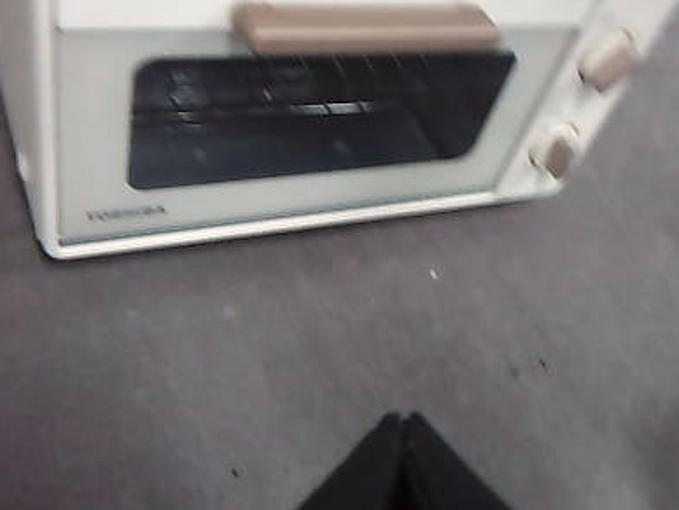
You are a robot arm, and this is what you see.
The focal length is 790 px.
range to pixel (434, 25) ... 15.3 in
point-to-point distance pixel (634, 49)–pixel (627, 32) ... 0.5 in
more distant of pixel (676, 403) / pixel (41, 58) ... pixel (676, 403)
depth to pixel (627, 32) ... 18.6 in
